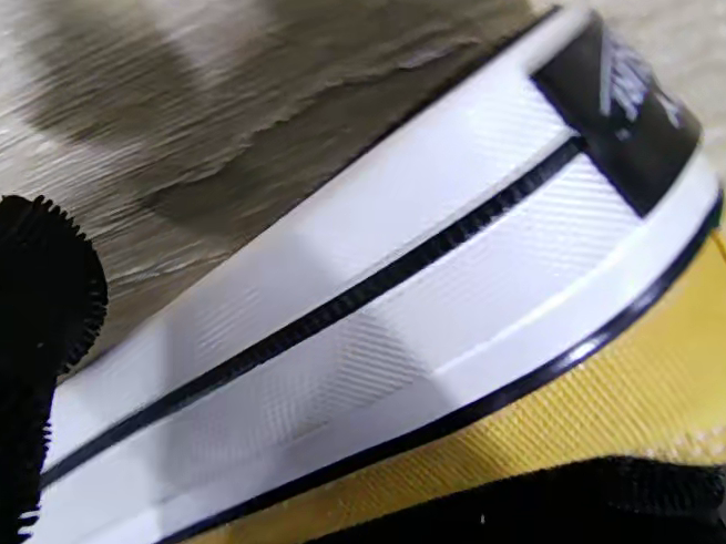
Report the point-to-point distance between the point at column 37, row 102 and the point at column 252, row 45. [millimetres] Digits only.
38

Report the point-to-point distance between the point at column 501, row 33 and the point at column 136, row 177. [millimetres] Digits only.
74

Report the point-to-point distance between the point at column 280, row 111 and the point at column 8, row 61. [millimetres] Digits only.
44

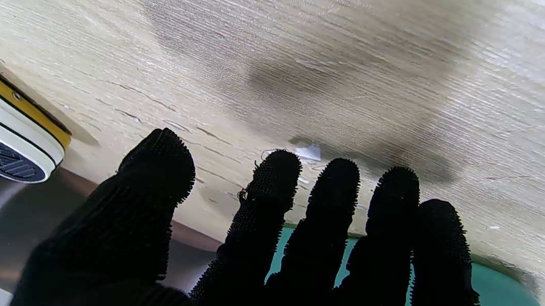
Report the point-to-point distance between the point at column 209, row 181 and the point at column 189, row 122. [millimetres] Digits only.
95

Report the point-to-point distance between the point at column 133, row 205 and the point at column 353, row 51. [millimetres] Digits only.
76

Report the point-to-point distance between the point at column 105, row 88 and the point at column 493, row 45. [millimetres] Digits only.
199

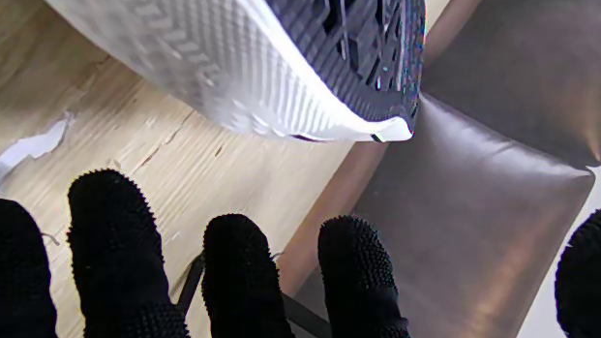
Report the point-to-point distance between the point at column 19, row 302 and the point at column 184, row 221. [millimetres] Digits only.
162

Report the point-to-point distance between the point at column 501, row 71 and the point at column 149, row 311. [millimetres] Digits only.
537

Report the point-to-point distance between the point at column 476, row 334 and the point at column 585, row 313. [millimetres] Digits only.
415

